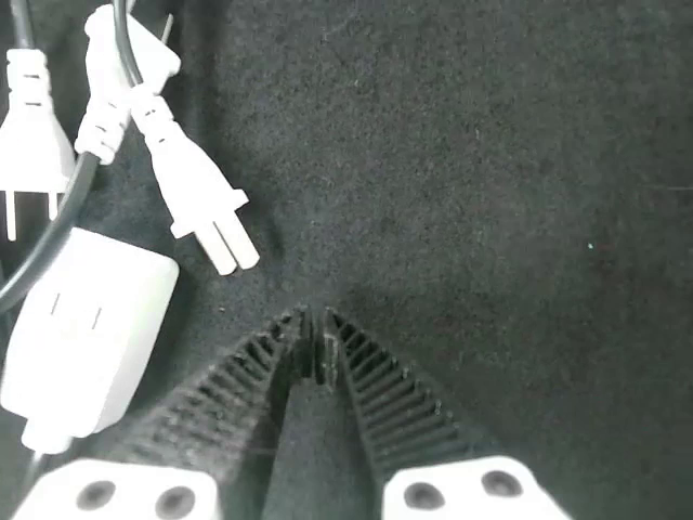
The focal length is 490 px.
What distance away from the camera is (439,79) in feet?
0.46

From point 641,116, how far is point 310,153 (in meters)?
0.09

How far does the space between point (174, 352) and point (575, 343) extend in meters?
0.11

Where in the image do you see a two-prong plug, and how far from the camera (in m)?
(28,142), 0.130 m

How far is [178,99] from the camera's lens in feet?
0.47

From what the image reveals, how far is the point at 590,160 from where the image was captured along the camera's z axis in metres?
0.14

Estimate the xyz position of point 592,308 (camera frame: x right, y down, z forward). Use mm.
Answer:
(67, 15, 131)

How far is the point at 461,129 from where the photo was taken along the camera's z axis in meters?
0.14

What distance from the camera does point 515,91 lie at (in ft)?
0.45

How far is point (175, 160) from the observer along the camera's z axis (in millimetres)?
128

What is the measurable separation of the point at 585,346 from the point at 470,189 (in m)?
0.05

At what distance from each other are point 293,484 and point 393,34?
0.421ft

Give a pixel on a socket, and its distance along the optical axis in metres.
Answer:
(91, 329), 0.118 metres

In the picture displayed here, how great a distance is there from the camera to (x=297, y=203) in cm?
13.9

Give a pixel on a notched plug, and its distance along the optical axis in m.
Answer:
(200, 196), 0.127 m

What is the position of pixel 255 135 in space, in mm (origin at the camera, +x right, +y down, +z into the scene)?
(-24, -34, 141)

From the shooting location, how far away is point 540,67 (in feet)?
0.45
